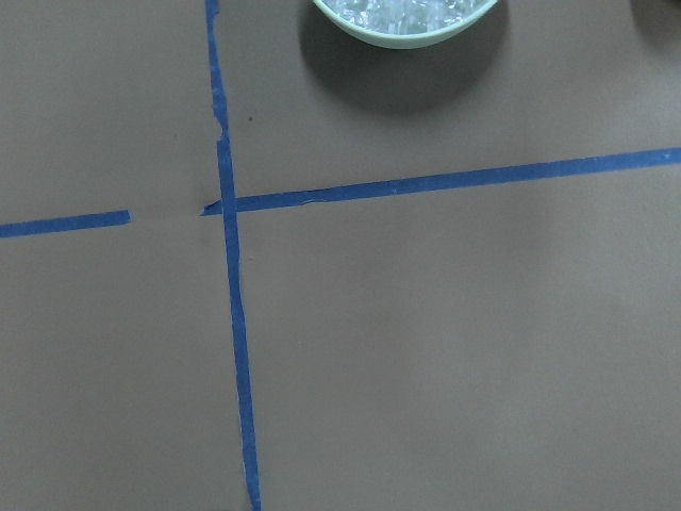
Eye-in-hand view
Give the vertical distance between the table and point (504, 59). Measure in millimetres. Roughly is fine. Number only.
0
